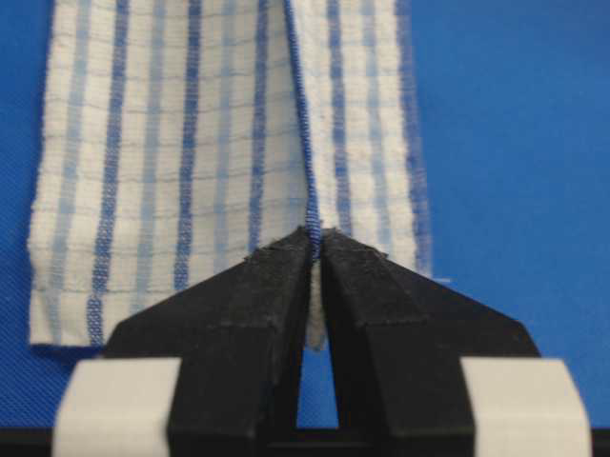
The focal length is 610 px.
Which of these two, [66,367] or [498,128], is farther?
[498,128]

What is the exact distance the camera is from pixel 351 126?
237mm

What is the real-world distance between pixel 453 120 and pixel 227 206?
0.321 ft

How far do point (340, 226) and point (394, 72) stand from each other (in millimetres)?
68

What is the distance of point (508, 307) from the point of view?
0.231 m

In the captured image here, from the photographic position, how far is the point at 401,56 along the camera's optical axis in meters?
0.246

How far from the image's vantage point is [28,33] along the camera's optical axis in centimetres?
23.0

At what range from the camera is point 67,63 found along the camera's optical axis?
0.225 meters

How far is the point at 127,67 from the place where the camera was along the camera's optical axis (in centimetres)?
23.0

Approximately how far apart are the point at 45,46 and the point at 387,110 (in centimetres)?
13.4

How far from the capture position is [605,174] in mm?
247

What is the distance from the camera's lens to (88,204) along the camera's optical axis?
0.715 feet

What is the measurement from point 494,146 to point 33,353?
0.622ft

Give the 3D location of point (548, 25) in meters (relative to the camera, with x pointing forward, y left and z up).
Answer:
(0.259, -0.109, 0.086)

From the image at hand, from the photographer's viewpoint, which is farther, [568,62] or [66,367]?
[568,62]

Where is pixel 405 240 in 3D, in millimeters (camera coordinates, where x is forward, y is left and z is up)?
(229, -42, -6)

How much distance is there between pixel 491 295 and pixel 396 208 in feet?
0.161

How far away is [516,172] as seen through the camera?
0.795 feet

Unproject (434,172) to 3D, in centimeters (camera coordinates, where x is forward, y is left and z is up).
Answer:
(23.8, -5.5, 2.0)

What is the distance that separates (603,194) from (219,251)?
0.512 ft
